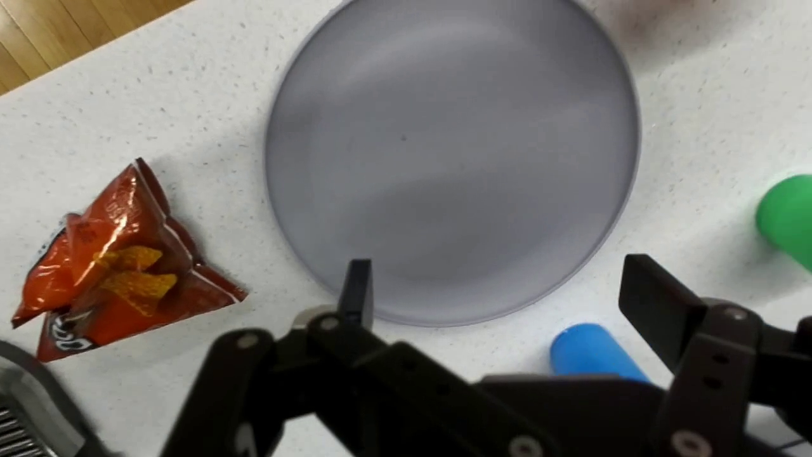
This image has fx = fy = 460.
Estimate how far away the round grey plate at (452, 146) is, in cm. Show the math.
Actual span ≈ 26.3 cm
Opposite edges: (266, 162), (636, 162)
Span in pixels = 636 - 266 = 370 px
Depth = focal length · actual span / span in pixels = 460 · 26.3 / 370 = 32.7 cm
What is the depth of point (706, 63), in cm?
32.0
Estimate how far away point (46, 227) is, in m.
0.34
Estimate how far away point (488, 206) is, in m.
0.35
